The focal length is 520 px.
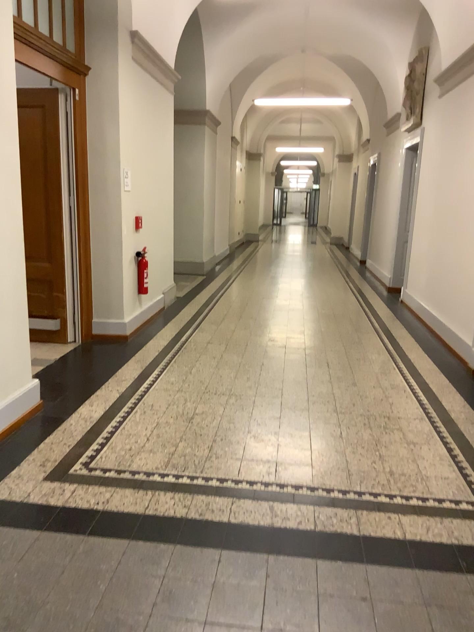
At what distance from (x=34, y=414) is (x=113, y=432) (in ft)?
2.04

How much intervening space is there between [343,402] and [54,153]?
3481 mm

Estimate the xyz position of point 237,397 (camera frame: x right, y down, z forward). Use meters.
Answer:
(0.01, 0.66, 3.94)

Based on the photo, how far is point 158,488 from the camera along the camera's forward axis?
2695 millimetres

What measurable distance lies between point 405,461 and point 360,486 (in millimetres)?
437

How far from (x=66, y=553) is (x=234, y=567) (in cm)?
70

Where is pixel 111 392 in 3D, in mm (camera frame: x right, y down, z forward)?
(-944, 631, 3965)

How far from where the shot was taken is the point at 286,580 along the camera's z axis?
2.08 metres

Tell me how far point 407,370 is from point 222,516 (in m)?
2.75

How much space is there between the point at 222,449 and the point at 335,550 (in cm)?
104

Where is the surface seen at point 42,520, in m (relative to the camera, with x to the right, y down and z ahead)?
(-0.88, 0.97, 2.39)

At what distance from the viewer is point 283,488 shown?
273 centimetres

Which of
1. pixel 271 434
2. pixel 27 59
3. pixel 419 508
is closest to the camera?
pixel 419 508

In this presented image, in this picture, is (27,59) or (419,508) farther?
(27,59)

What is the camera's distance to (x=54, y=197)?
4.98m

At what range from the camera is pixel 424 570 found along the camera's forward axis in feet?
7.08

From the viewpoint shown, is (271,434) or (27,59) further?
(27,59)

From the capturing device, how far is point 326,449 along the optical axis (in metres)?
3.18

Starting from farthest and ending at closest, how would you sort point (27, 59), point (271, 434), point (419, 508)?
point (27, 59) > point (271, 434) > point (419, 508)

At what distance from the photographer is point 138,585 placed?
6.62 feet

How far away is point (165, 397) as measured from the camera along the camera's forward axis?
3.90m

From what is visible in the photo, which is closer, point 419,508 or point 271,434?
point 419,508

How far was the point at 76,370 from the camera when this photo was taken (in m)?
4.42
